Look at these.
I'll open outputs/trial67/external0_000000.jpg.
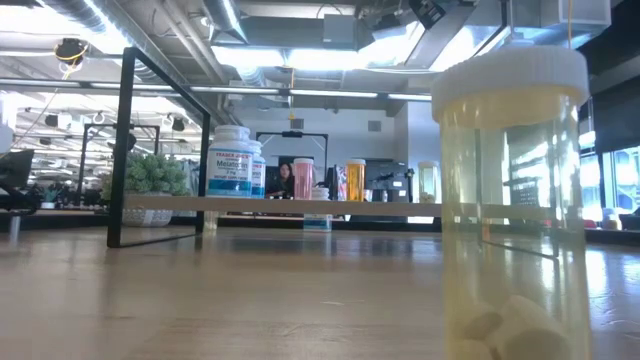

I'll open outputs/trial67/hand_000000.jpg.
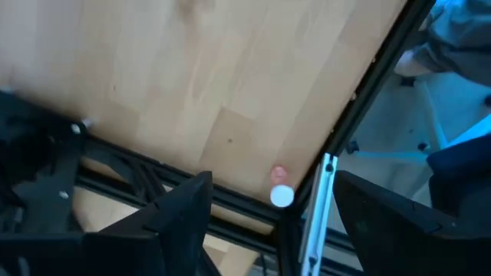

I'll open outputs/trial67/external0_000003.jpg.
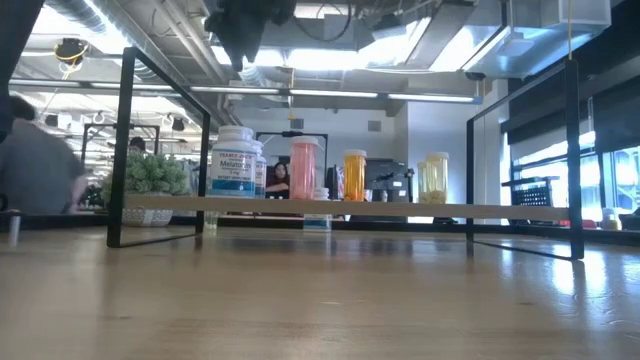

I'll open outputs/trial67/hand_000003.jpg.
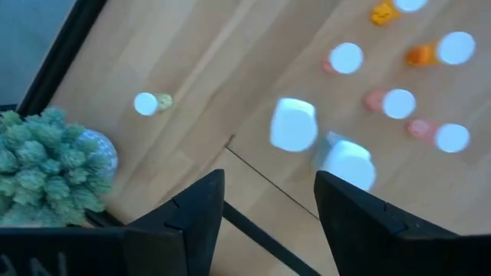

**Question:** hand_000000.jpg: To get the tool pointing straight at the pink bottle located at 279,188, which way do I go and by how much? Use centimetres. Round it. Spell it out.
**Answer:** Right three centimetres and down ten centimetres

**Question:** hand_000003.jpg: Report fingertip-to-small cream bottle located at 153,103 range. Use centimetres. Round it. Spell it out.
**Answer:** Twenty-three centimetres

